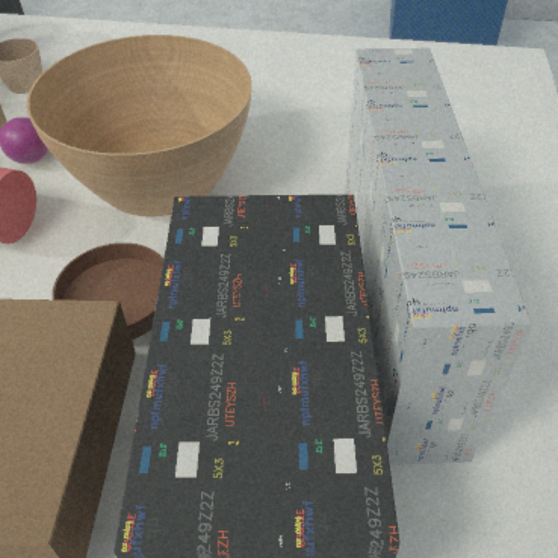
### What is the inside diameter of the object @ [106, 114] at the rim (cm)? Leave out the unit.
17.4

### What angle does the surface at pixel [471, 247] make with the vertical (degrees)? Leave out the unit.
90

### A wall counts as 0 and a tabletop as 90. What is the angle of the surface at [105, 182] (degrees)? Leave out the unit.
19

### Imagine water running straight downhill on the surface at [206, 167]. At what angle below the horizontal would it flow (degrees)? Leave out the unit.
71

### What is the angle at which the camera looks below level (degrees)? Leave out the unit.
49

